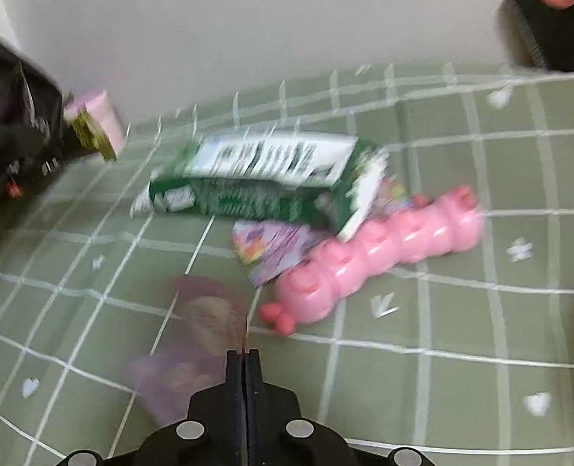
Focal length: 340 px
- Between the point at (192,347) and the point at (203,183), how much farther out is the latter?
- 5.2 cm
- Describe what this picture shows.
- A robot or hand-held gripper's camera looks across a green checked cloth with small hearts, on which lie a green and white package, a pink segmented object and some crumpled purplish items.
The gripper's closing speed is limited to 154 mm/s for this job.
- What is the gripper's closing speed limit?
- 154 mm/s
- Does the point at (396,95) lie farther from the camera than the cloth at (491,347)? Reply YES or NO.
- YES
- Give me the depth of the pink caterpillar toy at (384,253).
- 18.2 cm
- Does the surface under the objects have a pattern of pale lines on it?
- Yes, it does.
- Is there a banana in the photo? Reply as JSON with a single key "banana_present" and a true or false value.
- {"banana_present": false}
